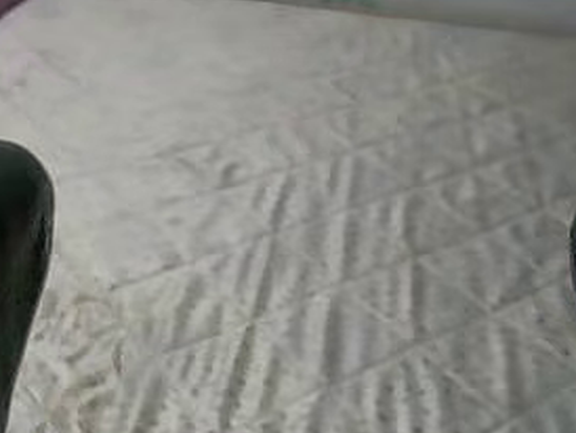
depth at the spot at pixel 286,364 (cm):
69.6
real distance the spot at pixel 22,106 to the spot at pixel 467,43 (cm):
67.1
3D dist the spot at pixel 43,70 to the spot at pixel 57,375 (cm):
56.9
